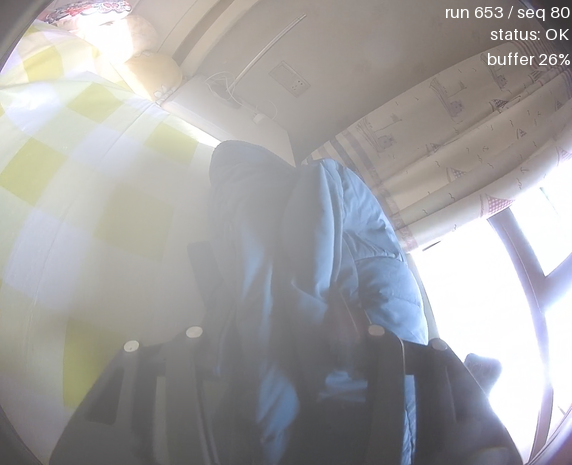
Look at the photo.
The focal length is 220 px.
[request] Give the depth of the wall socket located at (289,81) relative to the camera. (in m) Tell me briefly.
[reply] About 0.779 metres from the camera.
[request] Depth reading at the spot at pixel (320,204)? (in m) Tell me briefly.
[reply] The camera is 0.106 metres from the spot at pixel (320,204).
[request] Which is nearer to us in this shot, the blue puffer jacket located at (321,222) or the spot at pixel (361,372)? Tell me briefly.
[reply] The spot at pixel (361,372) is closer.
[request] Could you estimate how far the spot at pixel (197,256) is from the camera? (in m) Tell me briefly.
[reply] Roughly 0.158 metres.
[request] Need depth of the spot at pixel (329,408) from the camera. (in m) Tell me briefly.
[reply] It's about 0.073 metres away.
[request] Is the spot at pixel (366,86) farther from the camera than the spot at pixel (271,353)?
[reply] Yes
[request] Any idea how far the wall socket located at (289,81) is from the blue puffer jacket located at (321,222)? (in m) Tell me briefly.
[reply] Close to 0.940 metres.
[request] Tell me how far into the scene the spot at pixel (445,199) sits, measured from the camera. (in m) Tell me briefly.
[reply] That's 0.461 metres.
